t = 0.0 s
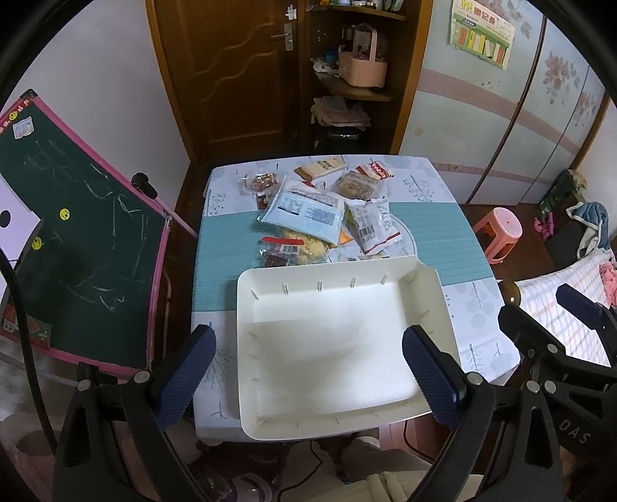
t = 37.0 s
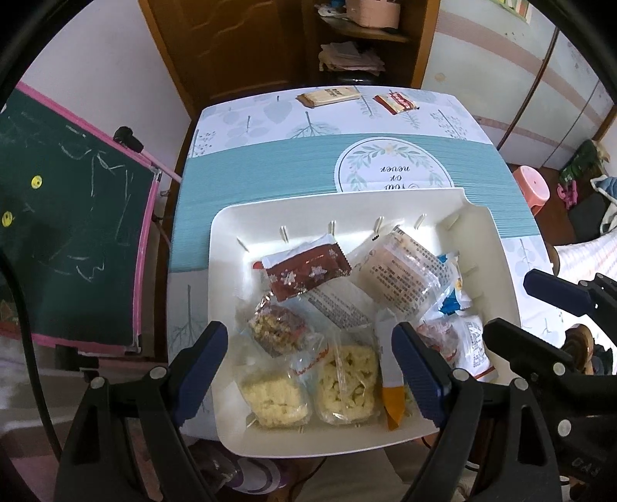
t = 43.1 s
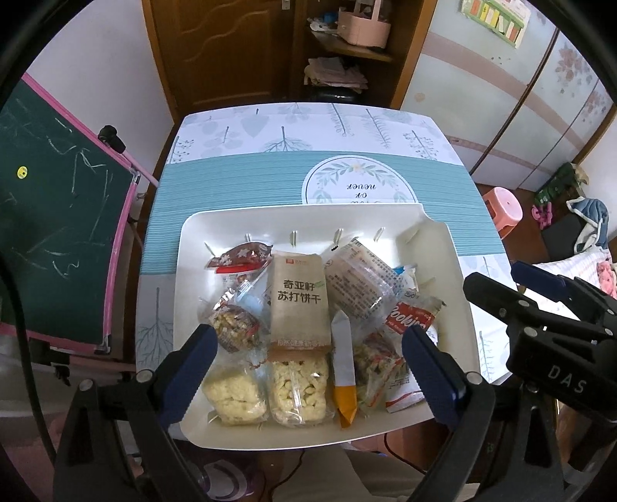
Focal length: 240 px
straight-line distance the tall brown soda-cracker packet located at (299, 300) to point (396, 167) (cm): 33.1
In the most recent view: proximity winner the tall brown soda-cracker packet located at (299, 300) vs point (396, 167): tall brown soda-cracker packet located at (299, 300)
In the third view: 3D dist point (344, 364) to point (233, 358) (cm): 10.9
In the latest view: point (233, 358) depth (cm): 21.6
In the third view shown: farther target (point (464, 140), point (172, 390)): point (464, 140)
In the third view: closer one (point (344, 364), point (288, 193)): point (344, 364)
